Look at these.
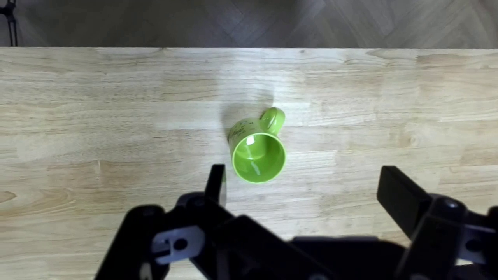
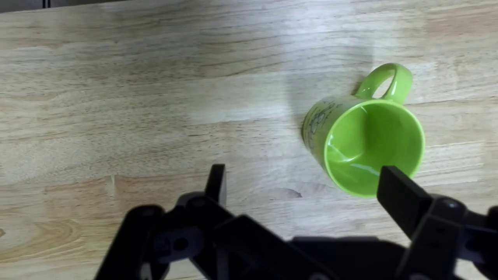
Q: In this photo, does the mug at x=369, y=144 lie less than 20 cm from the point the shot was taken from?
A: no
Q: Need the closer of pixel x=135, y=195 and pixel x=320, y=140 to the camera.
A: Pixel x=320, y=140 is closer to the camera.
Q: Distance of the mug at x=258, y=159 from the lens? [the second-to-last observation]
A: Looks like 52.9 cm.
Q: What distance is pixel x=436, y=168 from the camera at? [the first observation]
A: Depth: 60.4 cm.
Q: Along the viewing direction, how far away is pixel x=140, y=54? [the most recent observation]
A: That's 31.2 cm.
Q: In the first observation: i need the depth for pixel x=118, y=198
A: Approximately 53.4 cm.
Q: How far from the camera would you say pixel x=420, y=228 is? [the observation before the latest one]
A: The depth is 9.3 cm.
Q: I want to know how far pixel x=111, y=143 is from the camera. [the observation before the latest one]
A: Close to 49.9 cm.
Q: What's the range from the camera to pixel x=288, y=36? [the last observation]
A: 30.9 cm from the camera.
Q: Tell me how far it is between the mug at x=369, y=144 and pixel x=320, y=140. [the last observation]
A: My estimate is 10.0 cm.
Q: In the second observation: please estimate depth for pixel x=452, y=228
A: 9.3 cm from the camera.
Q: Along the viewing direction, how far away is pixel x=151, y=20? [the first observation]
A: Around 106.0 cm.
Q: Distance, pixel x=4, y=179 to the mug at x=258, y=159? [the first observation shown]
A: 44.4 cm
